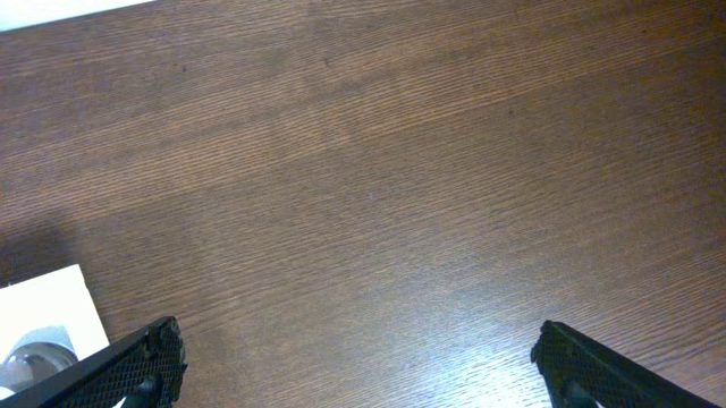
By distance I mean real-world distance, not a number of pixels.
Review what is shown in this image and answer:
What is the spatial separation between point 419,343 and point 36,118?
338 millimetres

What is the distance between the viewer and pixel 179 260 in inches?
10.92

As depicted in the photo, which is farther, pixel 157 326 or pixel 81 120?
pixel 81 120

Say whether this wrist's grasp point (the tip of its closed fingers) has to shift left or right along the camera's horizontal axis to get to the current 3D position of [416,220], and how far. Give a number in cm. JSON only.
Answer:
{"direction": "right", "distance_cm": 4.8}

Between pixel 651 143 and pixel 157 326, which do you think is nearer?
pixel 157 326

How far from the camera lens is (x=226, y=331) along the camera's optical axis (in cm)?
27.9

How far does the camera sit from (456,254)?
30.9 cm

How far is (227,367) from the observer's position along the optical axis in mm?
278

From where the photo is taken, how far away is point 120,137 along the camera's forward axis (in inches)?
10.87

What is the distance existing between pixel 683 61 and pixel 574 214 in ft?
0.63

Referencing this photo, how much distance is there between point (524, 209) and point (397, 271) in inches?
4.92

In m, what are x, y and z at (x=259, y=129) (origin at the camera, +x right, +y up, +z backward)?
(-0.080, 0.058, -0.291)

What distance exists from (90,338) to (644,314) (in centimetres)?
43.7

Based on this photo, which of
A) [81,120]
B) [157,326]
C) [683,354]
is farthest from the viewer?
[683,354]

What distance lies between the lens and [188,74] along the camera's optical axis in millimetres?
286

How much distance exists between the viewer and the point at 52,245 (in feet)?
0.87

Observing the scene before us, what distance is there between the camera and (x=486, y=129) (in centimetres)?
31.9

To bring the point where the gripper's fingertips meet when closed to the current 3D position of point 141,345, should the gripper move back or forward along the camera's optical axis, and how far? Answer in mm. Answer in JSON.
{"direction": "back", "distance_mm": 17}

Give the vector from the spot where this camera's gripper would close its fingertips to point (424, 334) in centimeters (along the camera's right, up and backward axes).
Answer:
(5.4, -7.4, -20.6)

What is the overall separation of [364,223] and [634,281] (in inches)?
9.99

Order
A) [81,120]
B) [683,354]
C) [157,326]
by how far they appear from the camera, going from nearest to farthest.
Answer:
[157,326], [81,120], [683,354]

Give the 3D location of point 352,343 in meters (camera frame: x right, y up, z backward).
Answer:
(-0.006, -0.112, -0.292)

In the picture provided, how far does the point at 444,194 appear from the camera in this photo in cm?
31.0

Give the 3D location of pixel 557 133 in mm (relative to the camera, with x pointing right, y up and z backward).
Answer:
(178, 62, -329)

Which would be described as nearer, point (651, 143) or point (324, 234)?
point (324, 234)

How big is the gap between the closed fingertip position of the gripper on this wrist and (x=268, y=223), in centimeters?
20.7
